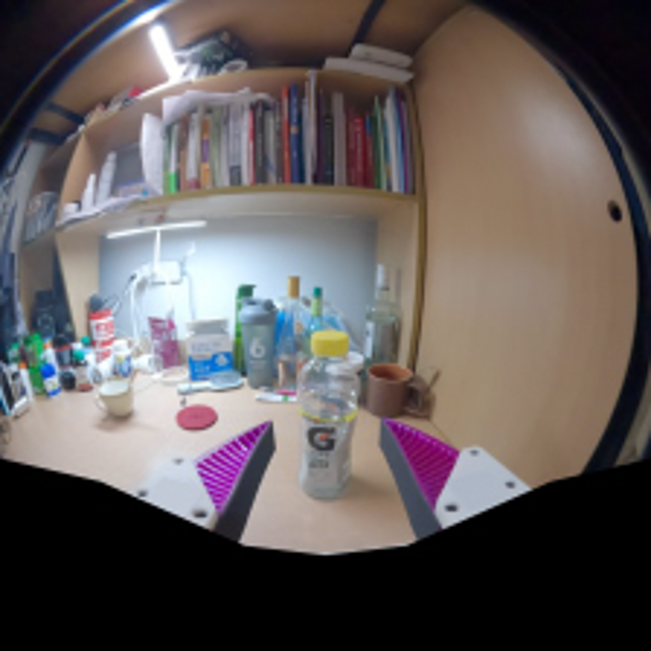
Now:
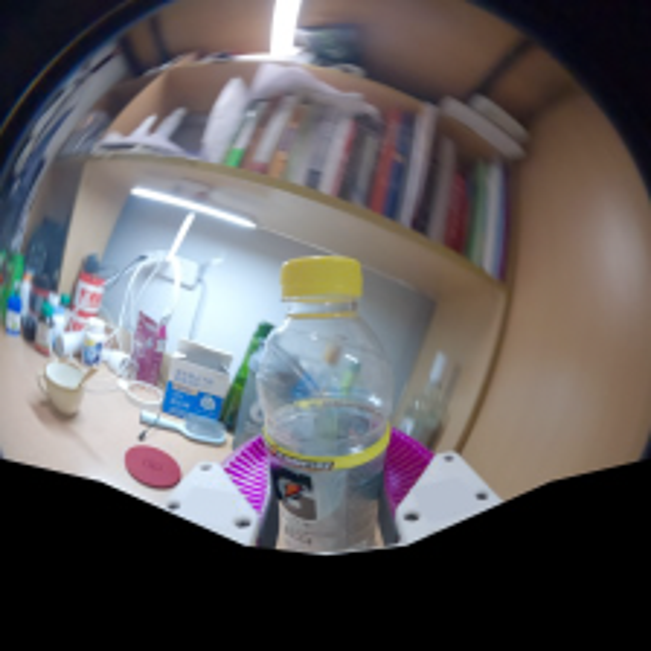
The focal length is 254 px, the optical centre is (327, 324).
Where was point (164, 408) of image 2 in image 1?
[192, 377]
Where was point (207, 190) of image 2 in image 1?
[162, 212]
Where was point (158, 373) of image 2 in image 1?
[178, 356]
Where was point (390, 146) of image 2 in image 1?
[286, 121]
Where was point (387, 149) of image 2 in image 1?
[284, 125]
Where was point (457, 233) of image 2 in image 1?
[364, 168]
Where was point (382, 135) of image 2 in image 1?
[277, 114]
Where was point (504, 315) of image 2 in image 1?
[421, 222]
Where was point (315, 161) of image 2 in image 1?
[232, 158]
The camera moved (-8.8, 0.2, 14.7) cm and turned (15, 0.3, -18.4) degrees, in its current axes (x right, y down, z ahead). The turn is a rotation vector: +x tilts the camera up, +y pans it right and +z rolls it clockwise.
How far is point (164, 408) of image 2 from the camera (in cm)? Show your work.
Match in image 1: (192, 377)
Lens distortion: too large to triangulate
Depth by eye ≈ 42.0 cm
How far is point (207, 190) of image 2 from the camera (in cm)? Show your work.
Match in image 1: (162, 212)
Lens distortion: too large to triangulate
Depth by eye ≈ 39.4 cm
